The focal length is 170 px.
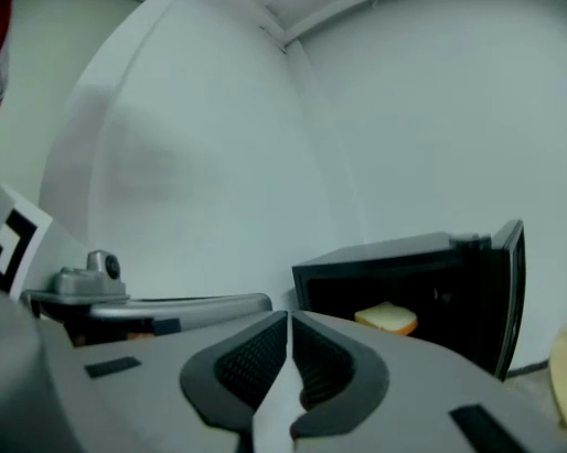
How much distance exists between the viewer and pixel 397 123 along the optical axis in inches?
26.43

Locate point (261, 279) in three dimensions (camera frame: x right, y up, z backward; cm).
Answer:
(-6.1, -14.8, -45.3)

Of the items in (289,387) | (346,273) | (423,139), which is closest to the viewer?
(346,273)

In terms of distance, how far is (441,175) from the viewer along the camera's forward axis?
1.850 feet

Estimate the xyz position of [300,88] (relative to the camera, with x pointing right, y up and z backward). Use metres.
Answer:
(0.113, 1.003, -1.015)

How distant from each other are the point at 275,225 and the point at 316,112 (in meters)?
0.87

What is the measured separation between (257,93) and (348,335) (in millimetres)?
864

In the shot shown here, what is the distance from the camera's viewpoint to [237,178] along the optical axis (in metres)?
0.46

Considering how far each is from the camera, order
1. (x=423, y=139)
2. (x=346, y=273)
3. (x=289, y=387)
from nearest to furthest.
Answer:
(x=346, y=273), (x=289, y=387), (x=423, y=139)

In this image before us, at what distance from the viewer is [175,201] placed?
308 millimetres

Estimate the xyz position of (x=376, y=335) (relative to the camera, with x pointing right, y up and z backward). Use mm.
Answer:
(47, -56, -68)

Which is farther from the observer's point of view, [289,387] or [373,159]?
[373,159]

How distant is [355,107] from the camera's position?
2.625 feet

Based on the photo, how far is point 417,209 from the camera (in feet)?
2.10

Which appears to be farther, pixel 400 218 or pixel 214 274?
pixel 400 218

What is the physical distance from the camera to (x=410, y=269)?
23.4 centimetres

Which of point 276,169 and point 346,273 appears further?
point 276,169

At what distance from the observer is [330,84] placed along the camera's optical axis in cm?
88.9

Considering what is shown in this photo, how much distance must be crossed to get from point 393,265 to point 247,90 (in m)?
0.78

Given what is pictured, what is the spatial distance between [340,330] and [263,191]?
0.49 meters

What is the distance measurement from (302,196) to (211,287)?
1.710 feet

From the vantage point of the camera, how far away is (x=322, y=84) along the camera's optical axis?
0.92 metres

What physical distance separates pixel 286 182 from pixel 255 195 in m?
0.19
